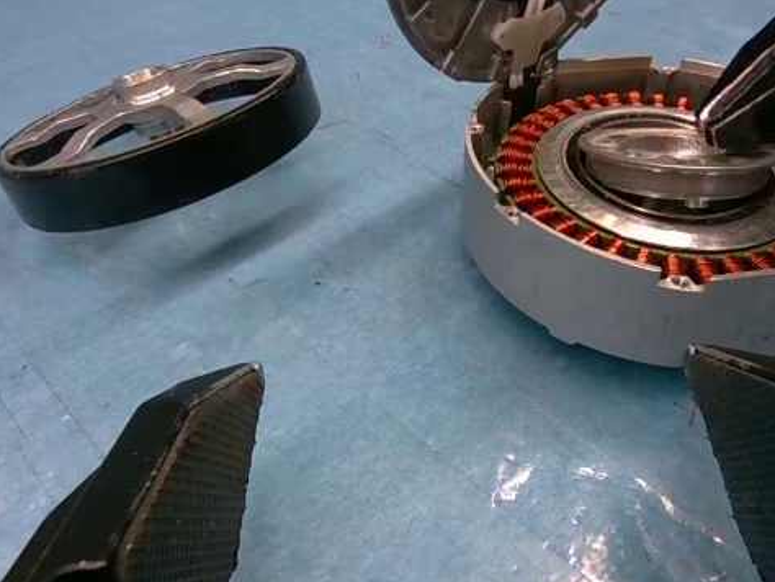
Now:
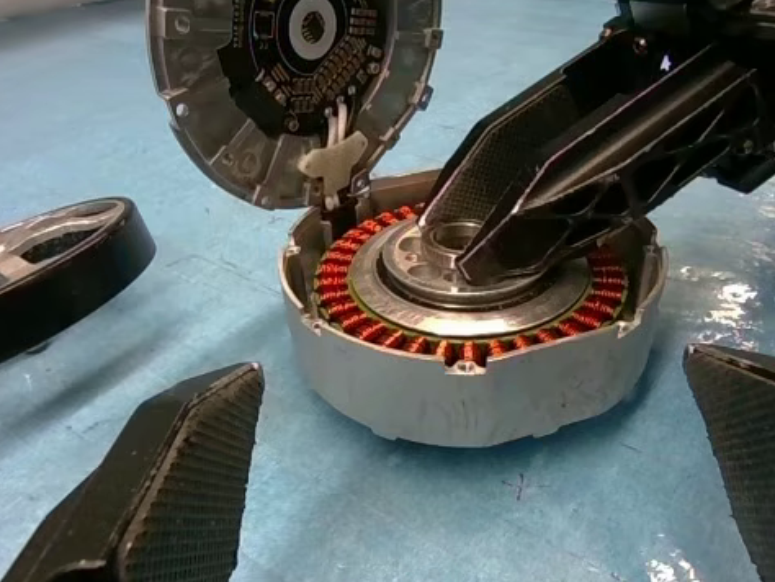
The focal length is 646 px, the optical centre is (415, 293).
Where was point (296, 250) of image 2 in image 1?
[479, 129]
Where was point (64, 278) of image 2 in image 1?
[241, 129]
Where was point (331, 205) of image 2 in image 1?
[514, 83]
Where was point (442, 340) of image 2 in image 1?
[642, 248]
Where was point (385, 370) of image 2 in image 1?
[585, 271]
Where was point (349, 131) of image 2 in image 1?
[549, 1]
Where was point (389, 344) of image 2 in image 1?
[588, 243]
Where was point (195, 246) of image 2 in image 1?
[347, 110]
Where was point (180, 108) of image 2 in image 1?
out of view
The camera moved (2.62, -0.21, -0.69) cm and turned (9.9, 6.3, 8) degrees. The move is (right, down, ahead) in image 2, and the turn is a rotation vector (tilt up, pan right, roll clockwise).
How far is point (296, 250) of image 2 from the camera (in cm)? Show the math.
Match in image 1: (479, 129)
Lens distortion: small
Without the rotation = (479, 129) rotated by (-9.9, -6.3, -8) degrees = (392, 242)
Shift in x = 392 - 296 = 96 px
Pixels from centre = 392 - 415 = -23 px
Depth = (focal length * move right - pixels from centre * move ahead) / shift = (646 * 2.62 - (-23) * (-0.69)) / 96 = (1692.52 - 15.87) / 96 = 1676.65 / 96 = 17.5 cm
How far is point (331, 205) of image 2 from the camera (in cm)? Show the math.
Match in image 1: (514, 83)
Lens distortion: small
Without the rotation = (514, 83) rotated by (-9.9, -6.3, -8) degrees = (419, 196)
Shift in x = 419 - 331 = 88 px
Pixels from centre = 419 - 415 = 4 px
Depth = (focal length * move right - pixels from centre * move ahead) / shift = (646 * 2.62 - 4 * (-0.69)) / 88 = (1692.52 - (-2.76)) / 88 = 1695.28 / 88 = 19.3 cm
